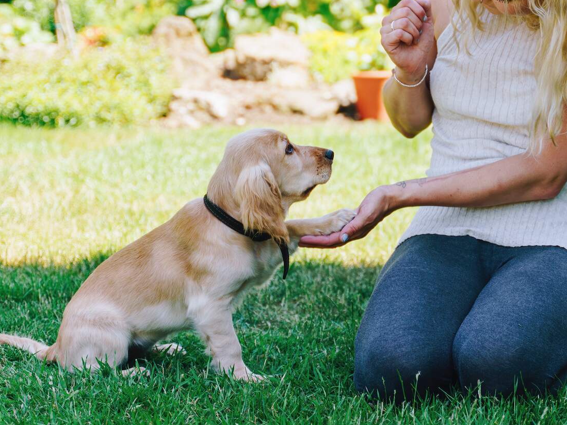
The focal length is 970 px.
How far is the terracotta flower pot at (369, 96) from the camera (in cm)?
736.7
